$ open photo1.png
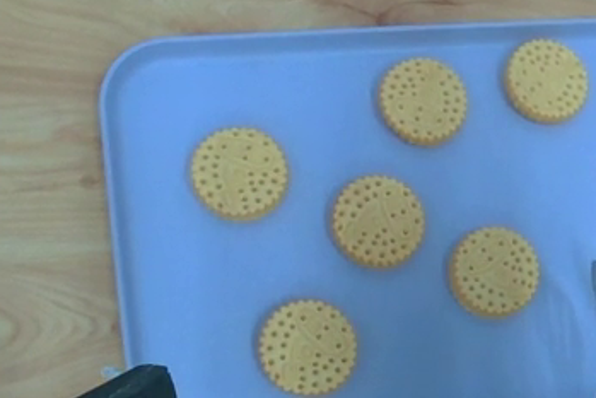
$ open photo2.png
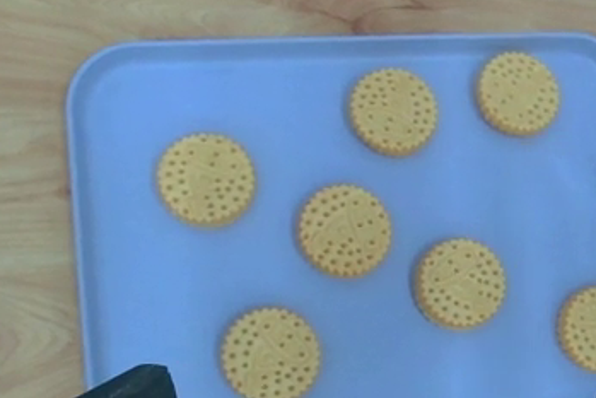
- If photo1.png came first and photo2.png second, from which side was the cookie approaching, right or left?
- left
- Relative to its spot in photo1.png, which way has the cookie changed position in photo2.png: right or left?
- right
